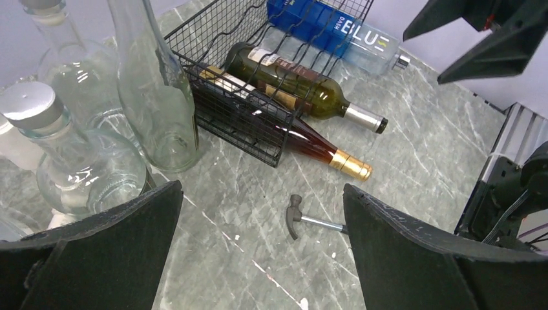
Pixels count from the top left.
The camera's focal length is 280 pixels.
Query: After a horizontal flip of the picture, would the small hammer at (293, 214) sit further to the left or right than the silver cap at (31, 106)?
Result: Left
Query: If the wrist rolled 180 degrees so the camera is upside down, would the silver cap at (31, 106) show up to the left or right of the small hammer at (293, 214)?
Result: Right
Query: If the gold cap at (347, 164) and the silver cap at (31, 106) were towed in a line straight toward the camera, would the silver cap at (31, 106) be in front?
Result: Yes
